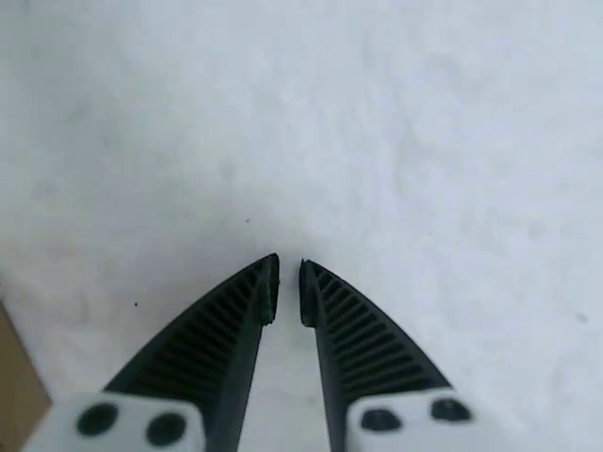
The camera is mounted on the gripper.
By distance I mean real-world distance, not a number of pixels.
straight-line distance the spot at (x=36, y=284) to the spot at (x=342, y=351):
12.3 centimetres
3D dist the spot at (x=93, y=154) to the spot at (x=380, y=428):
12.4 centimetres
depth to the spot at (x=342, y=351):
9.7 centimetres
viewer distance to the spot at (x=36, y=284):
15.6 centimetres
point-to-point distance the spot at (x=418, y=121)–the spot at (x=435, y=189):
2.3 centimetres
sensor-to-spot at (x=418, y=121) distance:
13.8 centimetres
